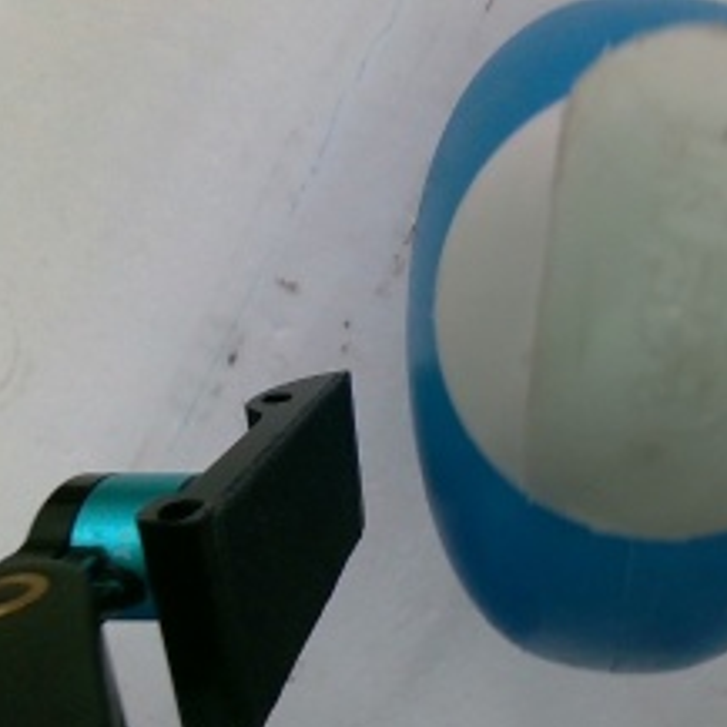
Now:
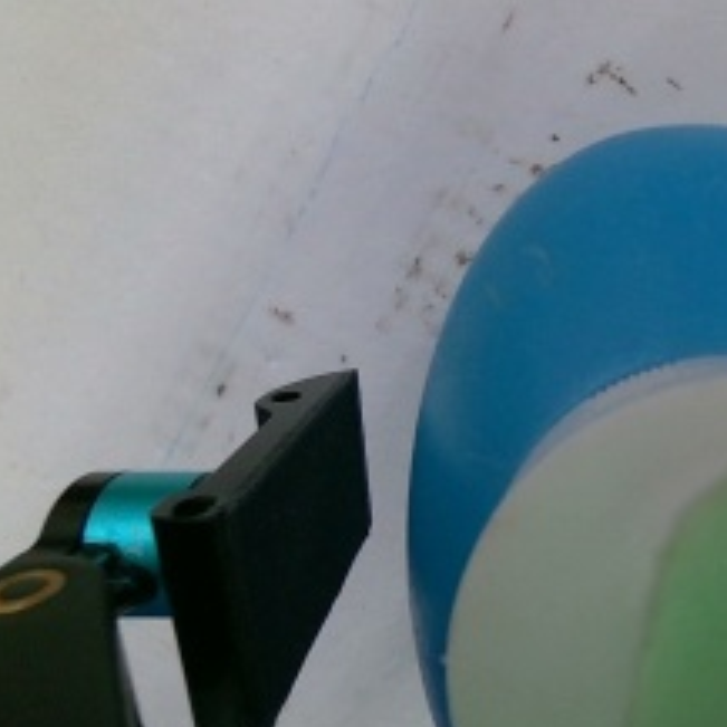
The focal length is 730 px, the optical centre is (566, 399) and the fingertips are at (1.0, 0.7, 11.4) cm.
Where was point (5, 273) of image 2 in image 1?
[27, 257]
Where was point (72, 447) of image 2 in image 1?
[93, 420]
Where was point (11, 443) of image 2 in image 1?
[36, 419]
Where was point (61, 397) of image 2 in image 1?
[82, 372]
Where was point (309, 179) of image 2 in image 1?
[310, 157]
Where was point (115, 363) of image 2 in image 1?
[132, 338]
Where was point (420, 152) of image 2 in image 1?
[412, 127]
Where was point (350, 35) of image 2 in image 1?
[344, 21]
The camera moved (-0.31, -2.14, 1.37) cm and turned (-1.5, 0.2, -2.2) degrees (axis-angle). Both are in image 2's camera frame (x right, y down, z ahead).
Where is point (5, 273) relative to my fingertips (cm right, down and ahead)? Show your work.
In image 1: (27, 257)
Lens distortion: small
With the camera's turn undone = (27, 257) rotated by (1.5, -0.2, 2.2) degrees = (26, 216)
Disparity in y = 216 − 273 = -57 px
Pixels from centre = 216 − 399 = -183 px
Depth = (focal length × move down − pixels from centre × move ahead) / disparity = (730 × (-2.14) − (-183) × 1.37) / (-57) = (-1562.2 − (-250.71)) / (-57) = -1311.49 / (-57) = 23.0 cm
Right of the camera ≈ -17.9 cm
Down from the camera ≈ -4.0 cm
Offset = (right, down, depth) − fingertips = (-17.9, -4.0, 23.0) − (1.0, 0.7, 11.4) = (-18.9, -4.7, 11.6) cm
Would closing now pinch that exact spot? no
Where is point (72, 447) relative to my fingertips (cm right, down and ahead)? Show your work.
In image 1: (93, 420)
Lens distortion: small
With the camera's turn undone = (93, 420) rotated by (1.5, -0.2, 2.2) degrees = (89, 383)
Disparity in y = 383 − 447 = -64 px
Pixels from centre = 383 − 399 = -16 px
Depth = (focal length × move down − pixels from centre × move ahead) / disparity = (730 × (-2.14) − (-16) × 1.37) / (-64) = (-1562.2 − (-21.92)) / (-64) = -1540.28 / (-64) = 24.1 cm
Right of the camera ≈ -16.5 cm
Down from the camera ≈ 1.6 cm
Offset = (right, down, depth) − fingertips = (-16.5, 1.6, 24.1) − (1.0, 0.7, 11.4) = (-17.5, 0.9, 12.7) cm
Would closing now pinch that exact spot? no
